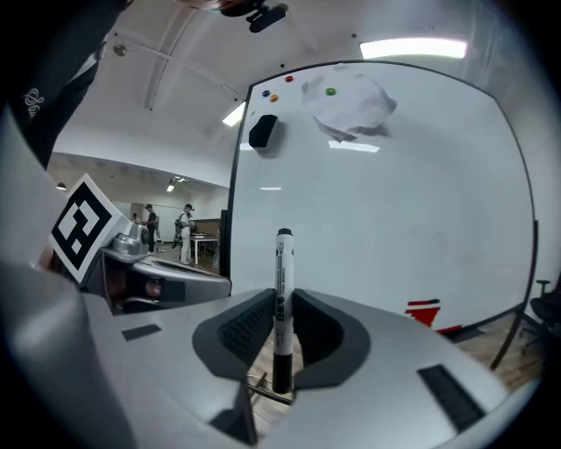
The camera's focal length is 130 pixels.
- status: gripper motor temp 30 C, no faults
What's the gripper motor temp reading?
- 30 C
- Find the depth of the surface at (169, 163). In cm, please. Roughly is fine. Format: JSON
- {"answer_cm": 205}
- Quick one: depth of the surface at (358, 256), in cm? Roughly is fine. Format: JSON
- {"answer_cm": 26}
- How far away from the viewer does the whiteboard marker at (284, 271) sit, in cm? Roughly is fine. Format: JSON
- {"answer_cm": 12}
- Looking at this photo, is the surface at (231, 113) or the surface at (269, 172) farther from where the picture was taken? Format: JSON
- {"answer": "surface at (231, 113)"}
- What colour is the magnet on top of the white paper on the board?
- The magnet on the paper is green.
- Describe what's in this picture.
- A gripper holds a marker in front of a whiteboard with magnets, a black eraser and a piece of white paper on it, with people standing in the background on the left.
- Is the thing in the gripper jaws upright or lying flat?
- It's being held upright.
